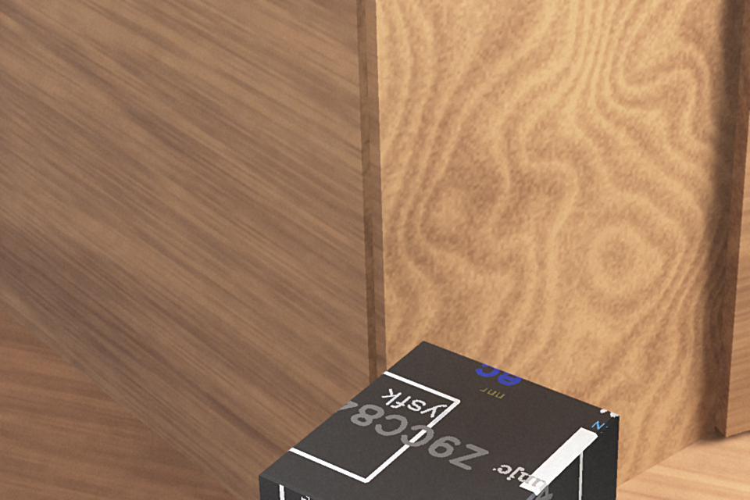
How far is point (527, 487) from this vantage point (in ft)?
1.873

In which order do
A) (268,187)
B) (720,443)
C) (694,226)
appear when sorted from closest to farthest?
(268,187) < (694,226) < (720,443)

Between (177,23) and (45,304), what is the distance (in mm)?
221

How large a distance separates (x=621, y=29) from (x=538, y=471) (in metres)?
0.228

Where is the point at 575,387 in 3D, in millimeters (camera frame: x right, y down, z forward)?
(77, 53, 821)

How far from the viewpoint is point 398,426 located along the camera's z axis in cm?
59.6

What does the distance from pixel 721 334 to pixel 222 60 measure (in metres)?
0.248

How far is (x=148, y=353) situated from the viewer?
2.899 feet

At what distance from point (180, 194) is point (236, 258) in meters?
0.037

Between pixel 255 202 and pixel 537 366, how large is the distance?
123 mm

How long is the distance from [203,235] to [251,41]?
103 mm

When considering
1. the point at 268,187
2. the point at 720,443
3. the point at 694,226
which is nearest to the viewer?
the point at 268,187

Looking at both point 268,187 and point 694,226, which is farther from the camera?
point 694,226

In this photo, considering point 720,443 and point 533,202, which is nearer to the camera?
point 533,202

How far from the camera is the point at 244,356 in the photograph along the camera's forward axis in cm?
81.8

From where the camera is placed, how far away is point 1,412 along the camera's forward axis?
3.021ft

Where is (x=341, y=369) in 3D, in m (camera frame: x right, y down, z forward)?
(-0.012, 0.043, 0.763)

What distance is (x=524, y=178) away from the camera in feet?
2.468

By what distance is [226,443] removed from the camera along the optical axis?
0.856 metres

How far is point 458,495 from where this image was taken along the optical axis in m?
0.569

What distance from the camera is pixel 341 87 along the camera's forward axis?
27.49 inches

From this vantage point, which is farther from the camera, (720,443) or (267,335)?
(720,443)

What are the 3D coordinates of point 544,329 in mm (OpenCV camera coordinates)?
(63, 29, 794)
